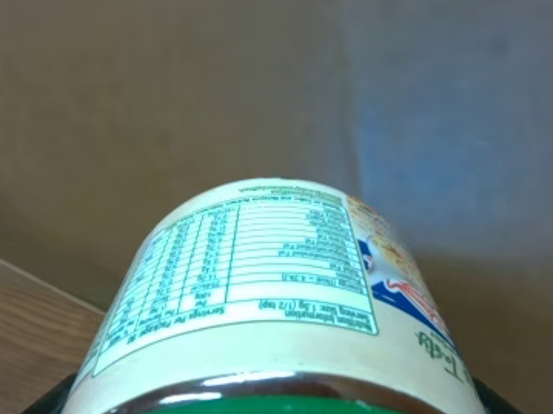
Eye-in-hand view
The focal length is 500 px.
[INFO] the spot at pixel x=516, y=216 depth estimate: 16.8 cm
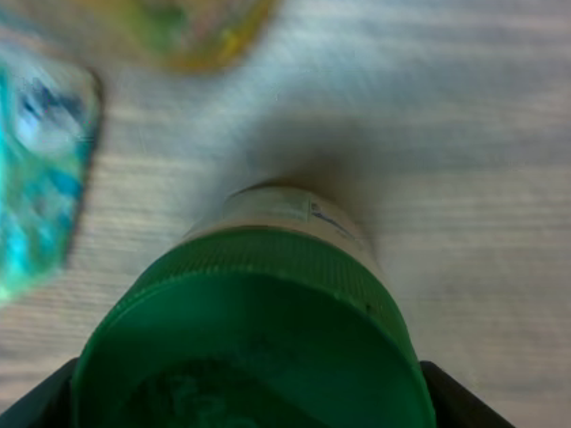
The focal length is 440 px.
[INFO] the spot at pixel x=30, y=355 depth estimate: 16.9 cm
